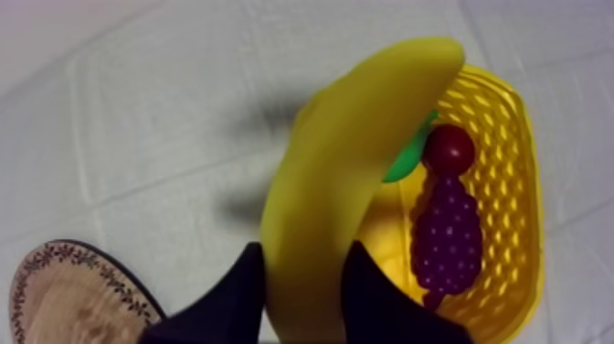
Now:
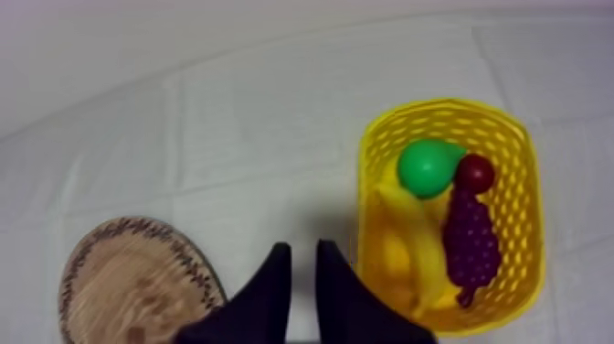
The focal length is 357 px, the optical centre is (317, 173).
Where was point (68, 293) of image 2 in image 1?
[19, 332]
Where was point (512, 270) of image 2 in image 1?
[499, 268]
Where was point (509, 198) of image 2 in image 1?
[494, 178]
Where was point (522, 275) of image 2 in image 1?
[512, 278]
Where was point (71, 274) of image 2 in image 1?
[16, 312]
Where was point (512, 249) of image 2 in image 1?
[499, 242]
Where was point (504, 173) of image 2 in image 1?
[487, 144]
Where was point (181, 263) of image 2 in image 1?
[114, 289]
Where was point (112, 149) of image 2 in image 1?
[21, 163]
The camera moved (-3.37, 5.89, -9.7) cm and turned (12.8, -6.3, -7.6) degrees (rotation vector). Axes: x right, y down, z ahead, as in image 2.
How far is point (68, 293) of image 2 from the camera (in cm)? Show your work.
In image 1: (19, 332)
Lens distortion: too large to triangulate
Depth ≈ 42.5 cm
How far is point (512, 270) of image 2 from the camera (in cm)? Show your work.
In image 1: (499, 268)
Lens distortion: too large to triangulate
Depth ≈ 32.7 cm
